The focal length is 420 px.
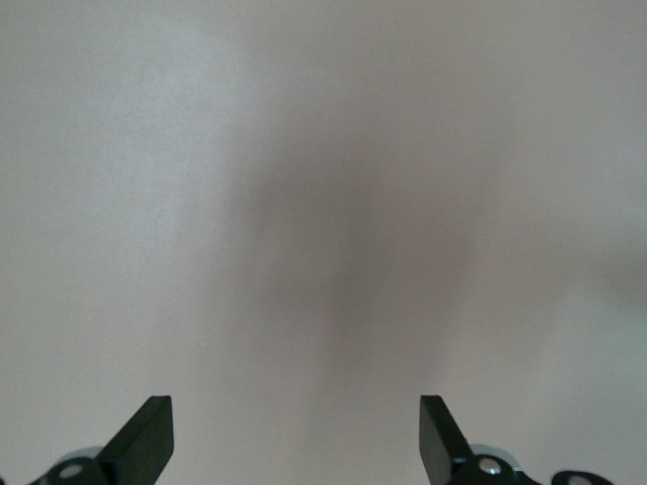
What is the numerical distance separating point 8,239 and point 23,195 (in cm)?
3.9

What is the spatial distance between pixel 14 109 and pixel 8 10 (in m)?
0.071

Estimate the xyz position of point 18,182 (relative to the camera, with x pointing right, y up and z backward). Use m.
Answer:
(-0.246, 0.049, -0.336)

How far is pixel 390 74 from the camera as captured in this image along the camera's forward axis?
383mm

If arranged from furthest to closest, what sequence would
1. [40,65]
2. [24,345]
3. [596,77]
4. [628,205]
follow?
[628,205], [596,77], [24,345], [40,65]

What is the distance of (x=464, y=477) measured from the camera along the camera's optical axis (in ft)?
0.326

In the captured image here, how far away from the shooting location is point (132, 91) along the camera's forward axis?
1.119 feet

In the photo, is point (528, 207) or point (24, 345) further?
point (528, 207)

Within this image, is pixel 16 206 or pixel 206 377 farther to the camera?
pixel 206 377

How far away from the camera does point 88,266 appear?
360 millimetres

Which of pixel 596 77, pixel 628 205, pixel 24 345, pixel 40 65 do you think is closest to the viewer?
pixel 40 65

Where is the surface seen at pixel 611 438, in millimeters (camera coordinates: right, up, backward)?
(365, -249, -526)

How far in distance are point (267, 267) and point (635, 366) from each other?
0.469 metres

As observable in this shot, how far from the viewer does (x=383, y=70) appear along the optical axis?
38.1cm

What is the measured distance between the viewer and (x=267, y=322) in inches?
15.93

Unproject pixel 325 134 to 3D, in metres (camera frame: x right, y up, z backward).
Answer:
(0.002, 0.098, -0.381)

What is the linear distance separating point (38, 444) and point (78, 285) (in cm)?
15.7

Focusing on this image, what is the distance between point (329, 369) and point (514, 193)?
26.4 centimetres

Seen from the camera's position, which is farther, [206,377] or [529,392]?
[529,392]

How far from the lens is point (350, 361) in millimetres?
432

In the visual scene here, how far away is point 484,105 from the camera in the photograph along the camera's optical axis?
16.06 inches

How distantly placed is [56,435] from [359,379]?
0.955ft

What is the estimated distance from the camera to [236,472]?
0.428 m
